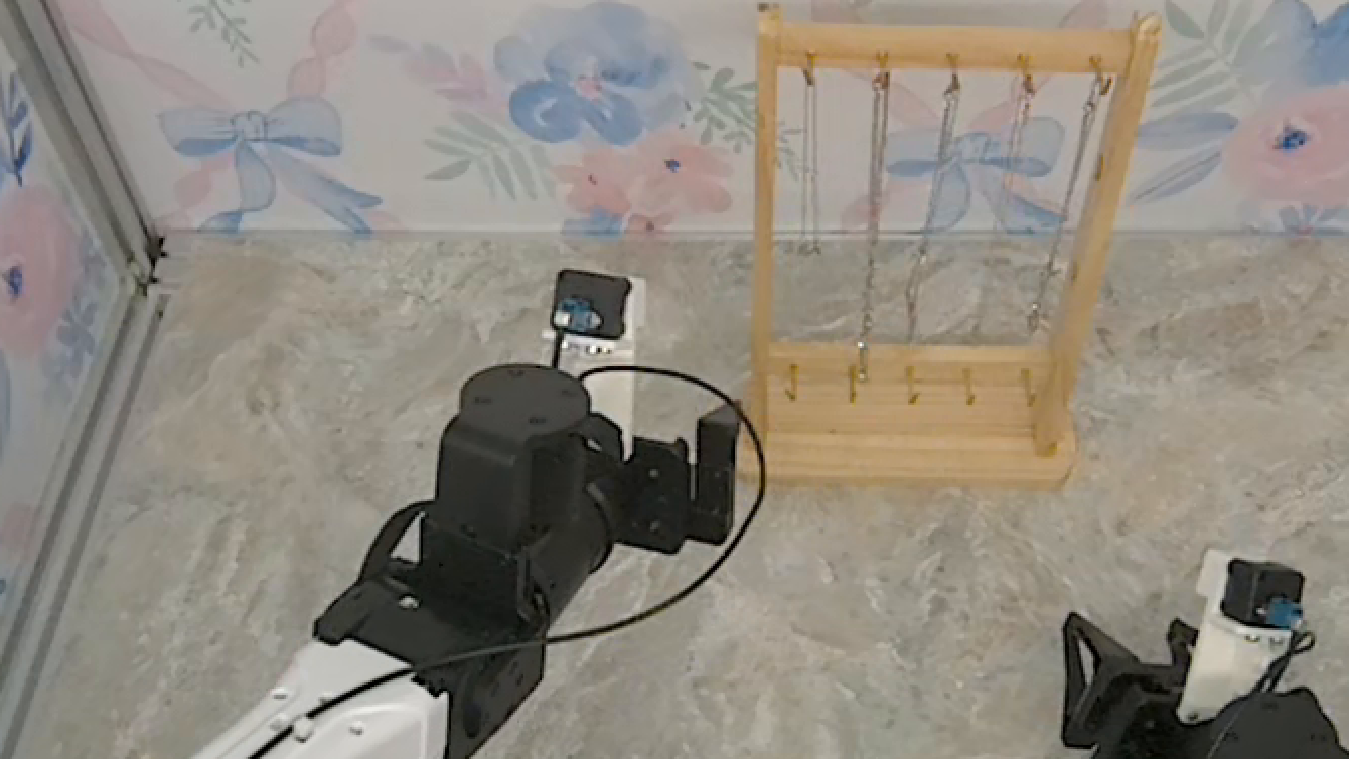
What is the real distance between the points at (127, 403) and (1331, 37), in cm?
95.4
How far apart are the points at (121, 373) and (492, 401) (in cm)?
67.3
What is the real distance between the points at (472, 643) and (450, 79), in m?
0.64
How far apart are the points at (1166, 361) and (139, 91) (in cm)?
81.6
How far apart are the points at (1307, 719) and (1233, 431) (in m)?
0.45
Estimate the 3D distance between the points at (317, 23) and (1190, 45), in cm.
65.2
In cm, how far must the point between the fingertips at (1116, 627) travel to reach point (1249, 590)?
14.2
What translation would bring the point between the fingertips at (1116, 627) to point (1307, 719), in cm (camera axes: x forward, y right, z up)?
-19.7, 4.3, -1.3
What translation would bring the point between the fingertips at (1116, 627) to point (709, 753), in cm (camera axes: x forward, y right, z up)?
5.7, -24.5, -8.9
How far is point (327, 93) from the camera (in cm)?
115.5
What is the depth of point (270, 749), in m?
0.54
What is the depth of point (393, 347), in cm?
116.6
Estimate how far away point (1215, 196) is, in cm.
123.8
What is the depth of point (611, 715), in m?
0.97
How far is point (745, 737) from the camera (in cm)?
96.1
